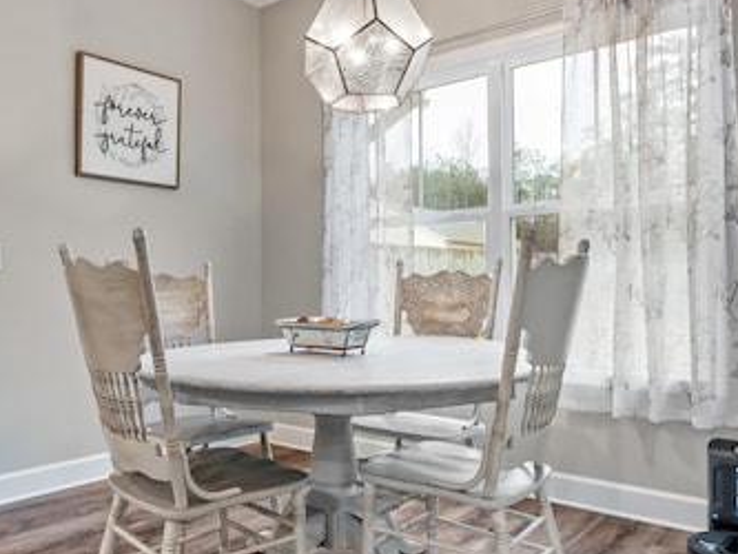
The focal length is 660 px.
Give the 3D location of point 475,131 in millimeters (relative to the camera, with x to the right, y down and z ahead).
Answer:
(504, -708, 3356)

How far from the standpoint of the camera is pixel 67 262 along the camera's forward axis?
1.50m

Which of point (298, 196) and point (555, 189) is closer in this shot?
point (555, 189)

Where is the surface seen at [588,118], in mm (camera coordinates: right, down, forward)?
(886, -649, 2872)

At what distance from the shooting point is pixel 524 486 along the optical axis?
5.53ft

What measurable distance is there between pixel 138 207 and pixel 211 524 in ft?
5.51

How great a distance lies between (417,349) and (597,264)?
112 centimetres

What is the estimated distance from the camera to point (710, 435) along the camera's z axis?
262 centimetres

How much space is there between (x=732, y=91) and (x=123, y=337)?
2288 millimetres

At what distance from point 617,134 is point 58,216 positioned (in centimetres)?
246

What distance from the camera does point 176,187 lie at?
355cm

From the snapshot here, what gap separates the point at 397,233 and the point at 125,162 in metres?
1.45

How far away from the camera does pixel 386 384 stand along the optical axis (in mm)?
1437

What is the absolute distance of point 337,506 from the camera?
1.96 m

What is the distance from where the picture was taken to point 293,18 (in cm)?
393

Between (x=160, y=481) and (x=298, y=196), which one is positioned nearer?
(x=160, y=481)

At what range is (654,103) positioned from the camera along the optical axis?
2.69 m

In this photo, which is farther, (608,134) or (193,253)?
(193,253)

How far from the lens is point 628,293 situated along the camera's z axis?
9.04ft

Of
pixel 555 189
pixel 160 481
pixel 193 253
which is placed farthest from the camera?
pixel 193 253

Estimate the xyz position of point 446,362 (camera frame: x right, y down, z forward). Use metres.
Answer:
(0.20, 0.23, 1.82)

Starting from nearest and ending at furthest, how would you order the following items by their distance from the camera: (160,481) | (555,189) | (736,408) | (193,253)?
(160,481), (736,408), (555,189), (193,253)

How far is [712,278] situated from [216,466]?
1879mm
